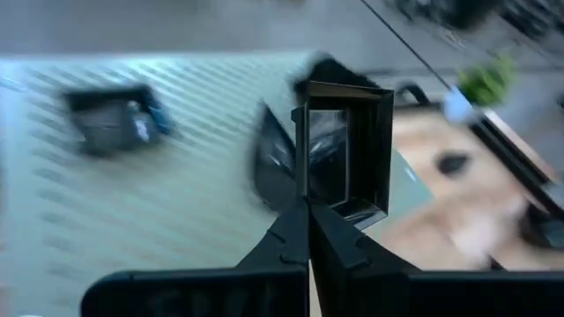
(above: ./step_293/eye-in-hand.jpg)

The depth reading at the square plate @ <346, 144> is 5.6 in.
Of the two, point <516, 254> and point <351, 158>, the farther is point <516, 254>.
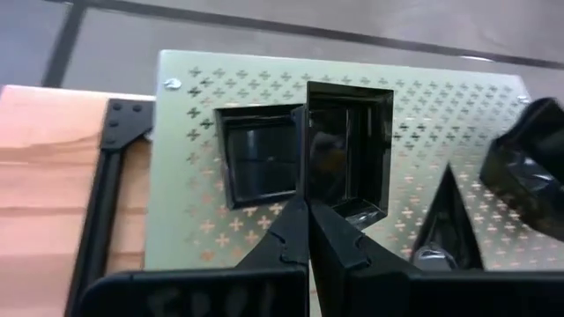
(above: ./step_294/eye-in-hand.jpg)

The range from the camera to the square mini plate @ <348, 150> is 5.5 in.
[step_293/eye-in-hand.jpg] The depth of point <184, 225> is 7.3 in.
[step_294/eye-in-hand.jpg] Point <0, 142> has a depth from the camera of 11.4 in.
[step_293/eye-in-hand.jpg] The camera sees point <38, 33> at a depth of 62.1 in.
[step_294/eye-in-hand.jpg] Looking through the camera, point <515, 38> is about 81.3 in away.
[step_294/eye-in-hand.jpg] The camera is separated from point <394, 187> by 7.6 in.
